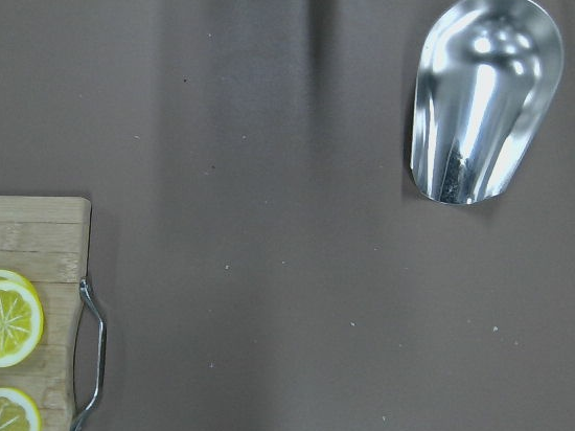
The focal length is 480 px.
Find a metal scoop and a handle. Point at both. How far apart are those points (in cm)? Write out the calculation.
Metal scoop: pixel (491, 58), depth ≈ 35.6 cm
Handle: pixel (85, 288), depth ≈ 36.1 cm
Gap in the image plane ≈ 34.6 cm
Depth gap = 36.1 - 35.6 = 0.5 cm
Total distance = √(gap in the image plane² + depth gap²) = √(34.6² + 0.5²) = 34.6 cm
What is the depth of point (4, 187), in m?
0.39
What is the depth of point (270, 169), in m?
0.38
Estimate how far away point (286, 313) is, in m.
0.36
